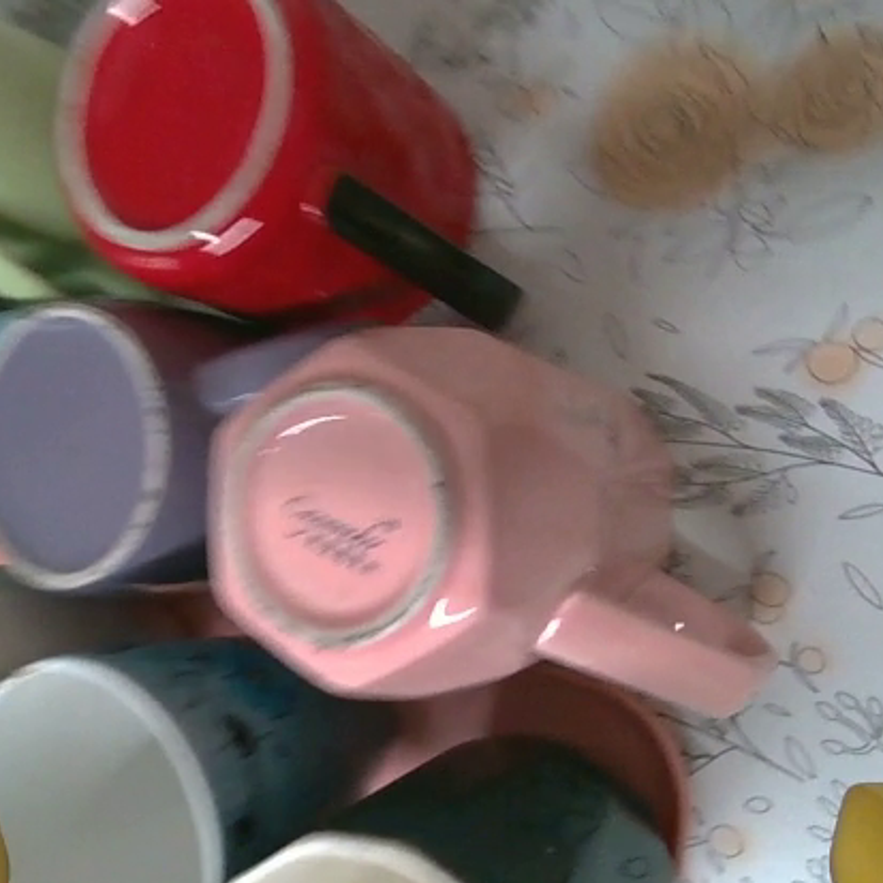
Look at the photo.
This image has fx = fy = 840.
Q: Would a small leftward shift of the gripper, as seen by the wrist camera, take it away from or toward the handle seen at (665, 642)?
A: away from
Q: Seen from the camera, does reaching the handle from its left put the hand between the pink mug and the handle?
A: yes
